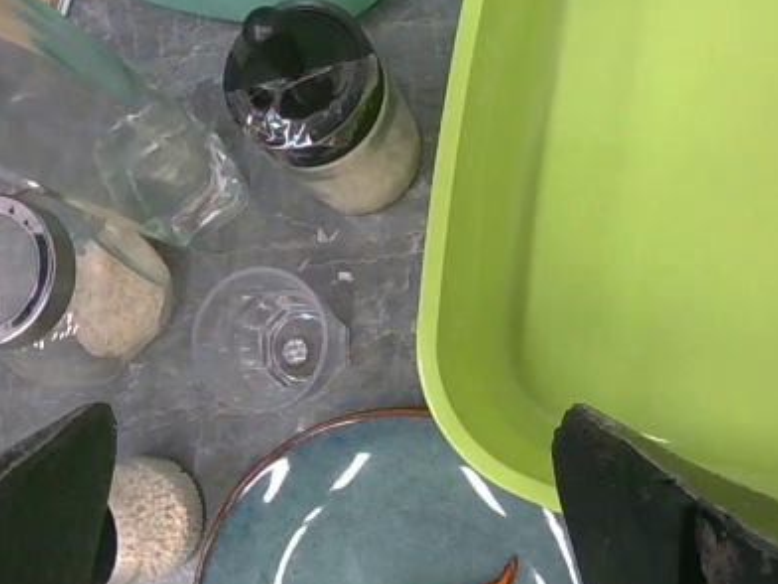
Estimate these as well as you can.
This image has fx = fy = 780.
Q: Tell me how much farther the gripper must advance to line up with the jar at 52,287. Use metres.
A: Around 0.146 metres to go.
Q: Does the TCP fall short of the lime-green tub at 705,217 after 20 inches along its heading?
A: no
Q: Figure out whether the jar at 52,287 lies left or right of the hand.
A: Easy: left.
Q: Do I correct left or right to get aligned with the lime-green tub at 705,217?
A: Should be right.
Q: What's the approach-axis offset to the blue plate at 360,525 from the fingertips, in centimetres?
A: Close to 8.7 centimetres.
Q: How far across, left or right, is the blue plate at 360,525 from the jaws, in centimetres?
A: Estimate: 1.2 centimetres right.
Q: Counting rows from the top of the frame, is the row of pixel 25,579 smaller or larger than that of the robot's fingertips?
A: The row number is larger for pixel 25,579.
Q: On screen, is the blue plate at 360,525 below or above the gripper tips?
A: The blue plate at 360,525 appears below the gripper tips in the shot.
